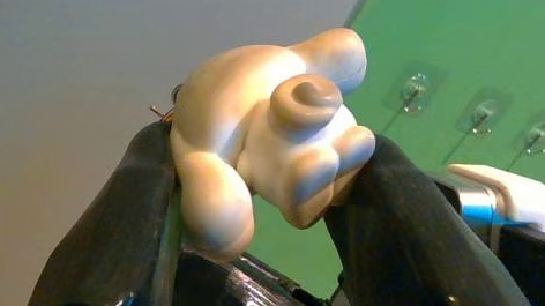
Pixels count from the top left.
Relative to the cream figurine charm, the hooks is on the right in the image.
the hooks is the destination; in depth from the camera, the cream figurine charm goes farther
